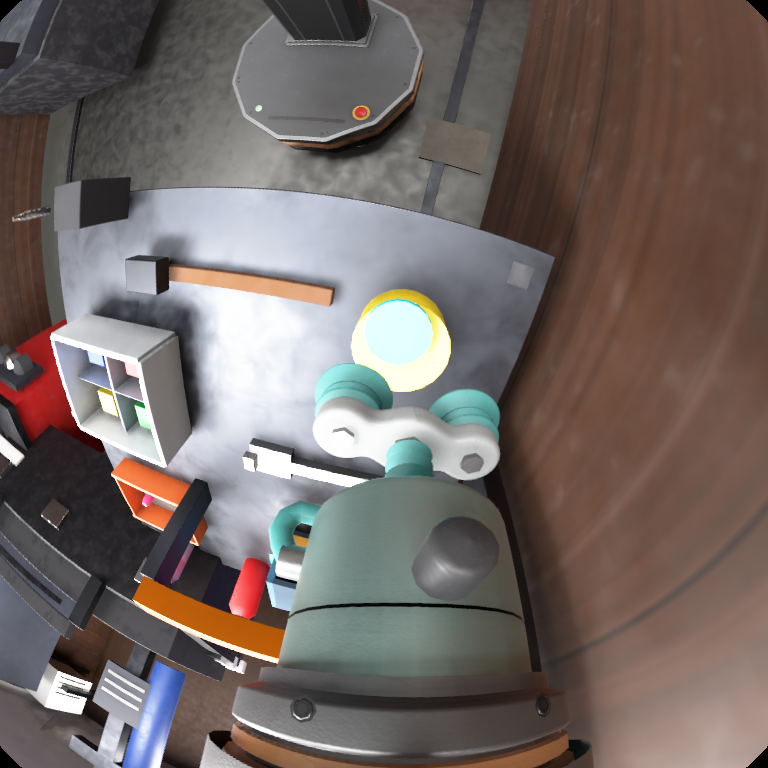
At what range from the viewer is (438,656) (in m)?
0.033

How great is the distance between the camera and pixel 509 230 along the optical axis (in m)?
0.622

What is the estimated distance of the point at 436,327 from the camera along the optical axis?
30.3 cm

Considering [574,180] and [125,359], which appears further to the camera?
[574,180]

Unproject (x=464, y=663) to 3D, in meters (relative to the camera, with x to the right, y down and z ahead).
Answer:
(0.012, 0.040, 0.032)

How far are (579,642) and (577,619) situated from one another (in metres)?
0.024

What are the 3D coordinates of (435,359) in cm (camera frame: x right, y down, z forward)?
(5.2, -2.5, 32.0)

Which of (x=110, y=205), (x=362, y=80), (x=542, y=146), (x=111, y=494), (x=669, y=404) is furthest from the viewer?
(x=111, y=494)

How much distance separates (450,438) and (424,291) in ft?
0.841

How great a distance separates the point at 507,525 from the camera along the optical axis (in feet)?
1.070

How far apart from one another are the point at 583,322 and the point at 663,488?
220 mm

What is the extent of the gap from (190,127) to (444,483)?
1.511m

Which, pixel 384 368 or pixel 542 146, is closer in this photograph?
pixel 384 368

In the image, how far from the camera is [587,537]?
235 mm

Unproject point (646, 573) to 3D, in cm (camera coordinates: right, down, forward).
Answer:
(19.8, 14.3, 15.1)

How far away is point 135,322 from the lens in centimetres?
37.3

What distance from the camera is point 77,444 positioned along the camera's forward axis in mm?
817

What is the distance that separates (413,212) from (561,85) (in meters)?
0.525

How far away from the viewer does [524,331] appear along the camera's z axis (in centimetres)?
34.7

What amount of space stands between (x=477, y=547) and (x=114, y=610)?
3.446 ft

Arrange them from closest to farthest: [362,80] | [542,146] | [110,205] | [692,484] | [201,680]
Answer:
[692,484], [110,205], [542,146], [362,80], [201,680]

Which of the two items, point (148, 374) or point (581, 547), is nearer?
point (581, 547)

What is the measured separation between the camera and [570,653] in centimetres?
18.2
